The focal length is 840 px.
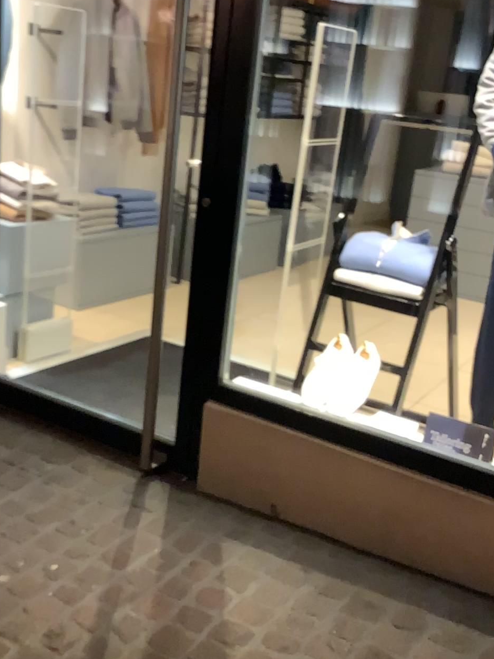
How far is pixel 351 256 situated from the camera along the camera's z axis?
295 cm

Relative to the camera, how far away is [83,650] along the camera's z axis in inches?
80.2

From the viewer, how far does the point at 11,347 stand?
406cm

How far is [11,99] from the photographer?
4.30 m

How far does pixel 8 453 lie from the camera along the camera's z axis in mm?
2948

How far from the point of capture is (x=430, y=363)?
4.59 metres

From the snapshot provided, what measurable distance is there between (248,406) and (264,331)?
209 centimetres

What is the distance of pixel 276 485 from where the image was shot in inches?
104

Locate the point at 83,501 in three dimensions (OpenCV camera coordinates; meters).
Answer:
(-0.52, 0.54, 2.70)

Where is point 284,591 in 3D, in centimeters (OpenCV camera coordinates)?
(10, 71, 230)

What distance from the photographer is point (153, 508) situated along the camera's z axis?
2.68 metres

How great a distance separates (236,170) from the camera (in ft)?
8.39

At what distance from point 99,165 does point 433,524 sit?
10.2 feet

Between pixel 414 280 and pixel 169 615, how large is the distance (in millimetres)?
1367

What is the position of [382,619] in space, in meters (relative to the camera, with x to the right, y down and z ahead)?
(0.35, 0.75, 2.22)
